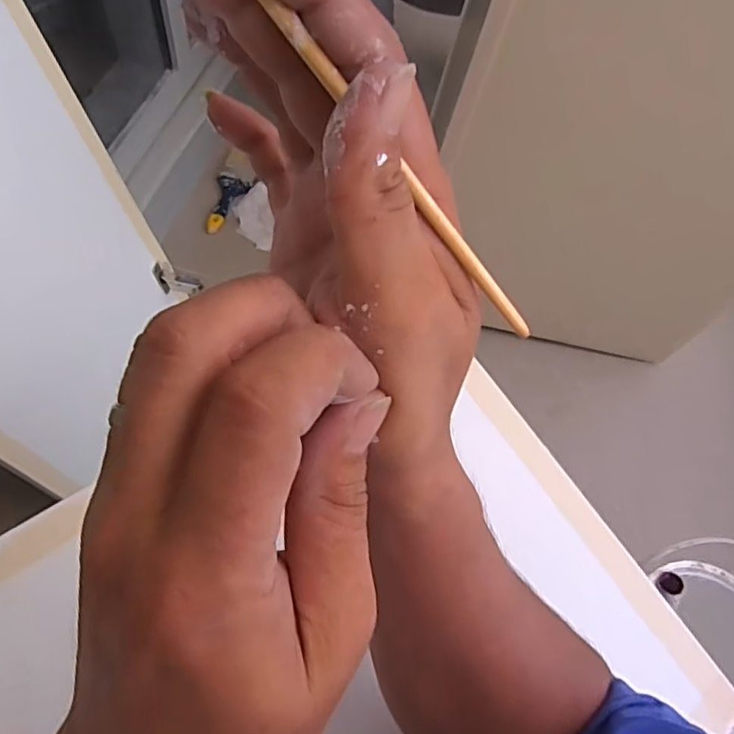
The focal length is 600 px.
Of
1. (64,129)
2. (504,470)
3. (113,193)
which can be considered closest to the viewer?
(504,470)

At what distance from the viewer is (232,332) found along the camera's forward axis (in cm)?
13.8

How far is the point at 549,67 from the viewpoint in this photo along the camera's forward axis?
0.766 meters

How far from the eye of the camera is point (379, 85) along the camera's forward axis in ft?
0.449

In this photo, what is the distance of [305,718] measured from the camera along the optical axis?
146 millimetres

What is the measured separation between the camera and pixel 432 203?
16.5 cm

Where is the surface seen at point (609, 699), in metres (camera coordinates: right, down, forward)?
(0.116, 0.159, 0.304)

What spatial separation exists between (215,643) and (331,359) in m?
0.063

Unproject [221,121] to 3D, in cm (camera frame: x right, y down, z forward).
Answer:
(-5.6, -9.4, 22.1)

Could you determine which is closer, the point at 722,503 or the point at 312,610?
the point at 312,610

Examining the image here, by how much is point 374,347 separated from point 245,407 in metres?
0.045

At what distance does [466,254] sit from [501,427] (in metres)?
0.336

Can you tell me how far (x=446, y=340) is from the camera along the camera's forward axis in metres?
0.162

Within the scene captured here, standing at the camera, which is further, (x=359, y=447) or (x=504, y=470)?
(x=504, y=470)

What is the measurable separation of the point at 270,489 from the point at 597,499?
3.053ft

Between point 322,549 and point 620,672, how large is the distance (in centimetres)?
39.2

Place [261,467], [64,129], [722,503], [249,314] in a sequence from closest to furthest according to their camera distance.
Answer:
[261,467], [249,314], [64,129], [722,503]

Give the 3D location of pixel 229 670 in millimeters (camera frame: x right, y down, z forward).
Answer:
(-29, 63, 129)

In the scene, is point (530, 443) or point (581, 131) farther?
point (581, 131)

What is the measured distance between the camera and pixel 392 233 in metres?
0.149

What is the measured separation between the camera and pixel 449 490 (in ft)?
0.686

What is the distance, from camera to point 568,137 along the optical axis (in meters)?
0.820

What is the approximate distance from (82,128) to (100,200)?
0.090m
